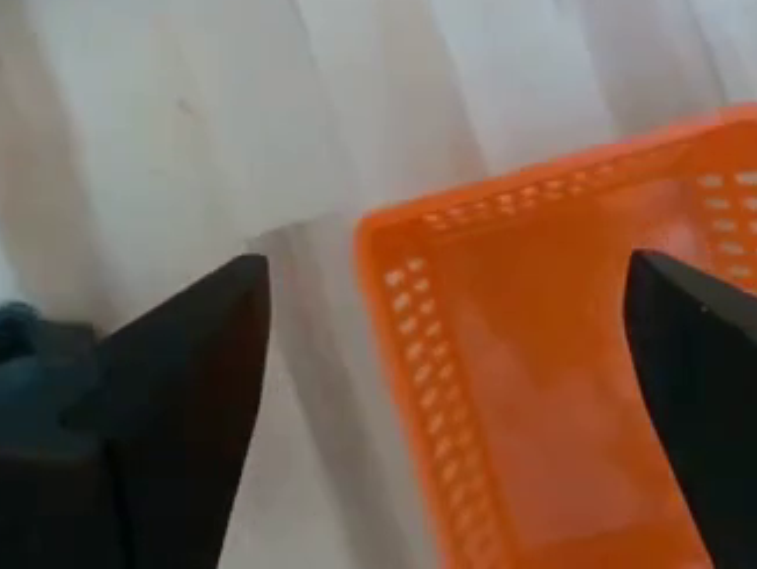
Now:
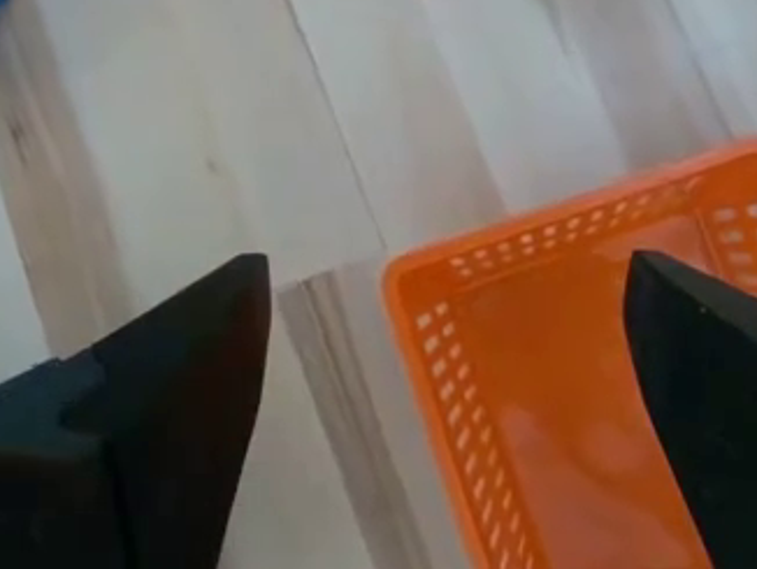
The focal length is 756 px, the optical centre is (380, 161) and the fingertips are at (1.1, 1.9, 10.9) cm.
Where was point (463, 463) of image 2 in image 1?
[428, 424]
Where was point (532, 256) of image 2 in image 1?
[511, 214]
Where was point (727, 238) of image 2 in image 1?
[713, 204]
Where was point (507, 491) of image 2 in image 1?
[472, 449]
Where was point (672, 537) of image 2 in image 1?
[641, 494]
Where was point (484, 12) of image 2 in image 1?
out of view
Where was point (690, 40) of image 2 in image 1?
out of view
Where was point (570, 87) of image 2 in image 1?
[559, 38]
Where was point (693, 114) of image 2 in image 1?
[687, 74]
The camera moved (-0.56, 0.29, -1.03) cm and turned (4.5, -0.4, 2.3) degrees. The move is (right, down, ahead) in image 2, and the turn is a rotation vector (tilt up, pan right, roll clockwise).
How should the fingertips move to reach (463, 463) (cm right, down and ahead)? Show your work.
Same point in image 1: (428, 424)
Lens distortion: small
Without the rotation = (428, 424) rotated by (-4.5, 0.4, -2.3) degrees = (447, 490)
Shift in y = 490 - 463 = 27 px
Pixels from centre = 490 - 161 = 329 px
Depth = (focal length · move down - pixels from centre · move ahead) / shift = (756 · 0.29 - 329 · (-1.03)) / 27 = (219.24 - (-338.87)) / 27 = 558.11 / 27 = 20.7 cm
Right of the camera = (x - centre x) · depth / focal length = (463 - 380) · 20.7 / 756 = 2.3 cm
Down from the camera = (y - centre y) · depth / focal length = (463 - 161) · 20.7 / 756 = 8.3 cm
From the fingertips = (right, down, depth) - fingertips = (2.3, 8.3, 20.7) - (1.1, 1.9, 10.9) = (1.2, 6.4, 9.8) cm
Between the fingers? no
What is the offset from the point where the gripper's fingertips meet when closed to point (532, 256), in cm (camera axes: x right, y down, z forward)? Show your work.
Same point in image 1: (511, 214)
Lens distortion: small
Without the rotation = (511, 214) rotated by (-4.5, 0.4, -2.3) degrees = (521, 269)
Shift in y = 269 - 256 = 13 px
Pixels from centre = 269 - 161 = 108 px
Depth = (focal length · move down - pixels from centre · move ahead) / shift = (756 · 0.29 - 108 · (-1.03)) / 13 = (219.24 - (-111.24)) / 13 = 330.48 / 13 = 25.4 cm
Right of the camera = (x - centre x) · depth / focal length = (532 - 380) · 25.4 / 756 = 5.1 cm
Down from the camera = (y - centre y) · depth / focal length = (256 - 161) · 25.4 / 756 = 3.2 cm
From the fingertips = (right, down, depth) - fingertips = (5.1, 3.2, 25.4) - (1.1, 1.9, 10.9) = (4.0, 1.3, 14.5) cm
Between the fingers? no
